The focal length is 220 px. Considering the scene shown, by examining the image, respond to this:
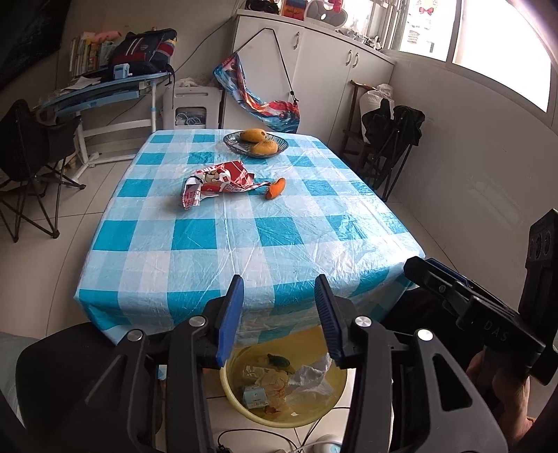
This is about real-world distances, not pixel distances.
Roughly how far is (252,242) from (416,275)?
19.2cm

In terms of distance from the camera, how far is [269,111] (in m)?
1.178

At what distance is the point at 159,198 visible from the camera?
0.945 feet

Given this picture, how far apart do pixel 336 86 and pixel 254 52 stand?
60.9cm

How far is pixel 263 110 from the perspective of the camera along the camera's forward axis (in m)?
1.163

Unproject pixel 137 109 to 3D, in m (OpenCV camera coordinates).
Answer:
(-0.940, -0.785, 1.060)

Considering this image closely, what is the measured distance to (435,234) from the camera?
112.5cm

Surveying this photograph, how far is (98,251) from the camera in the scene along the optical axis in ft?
0.632

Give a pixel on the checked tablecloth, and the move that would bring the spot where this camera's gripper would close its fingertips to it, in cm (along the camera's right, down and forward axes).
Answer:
[244,237], offset (-4.0, -2.1, 13.4)

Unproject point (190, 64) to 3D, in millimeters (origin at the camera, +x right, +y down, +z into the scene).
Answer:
(-567, -1060, 1028)

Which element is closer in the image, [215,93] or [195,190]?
[195,190]

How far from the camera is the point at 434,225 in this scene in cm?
113.4

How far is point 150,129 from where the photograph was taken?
3.994ft

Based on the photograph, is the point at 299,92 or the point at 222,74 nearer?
the point at 222,74

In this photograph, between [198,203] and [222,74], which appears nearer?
[198,203]

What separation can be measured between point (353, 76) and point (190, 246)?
1.565 m

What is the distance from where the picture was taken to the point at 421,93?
1022mm

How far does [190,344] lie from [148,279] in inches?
6.42
